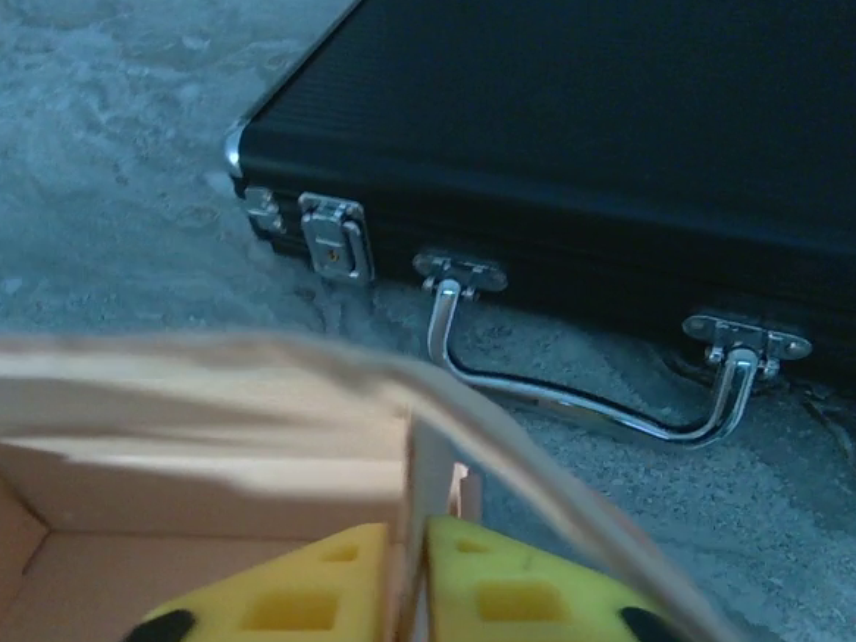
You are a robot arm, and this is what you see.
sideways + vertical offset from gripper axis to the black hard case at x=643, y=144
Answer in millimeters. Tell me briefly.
It's 78 millimetres to the right and 48 millimetres up.
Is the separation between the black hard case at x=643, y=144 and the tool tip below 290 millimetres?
yes
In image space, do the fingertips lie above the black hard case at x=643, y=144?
No.
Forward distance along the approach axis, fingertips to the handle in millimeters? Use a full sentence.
The forward offset of the handle from the gripper's fingertips along the approach axis is 82 millimetres.
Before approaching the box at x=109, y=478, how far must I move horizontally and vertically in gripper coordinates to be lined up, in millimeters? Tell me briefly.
You'd move 84 millimetres to the left and 35 millimetres down.
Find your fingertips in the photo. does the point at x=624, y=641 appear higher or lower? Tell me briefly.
The point at x=624, y=641 is lower in the photo.
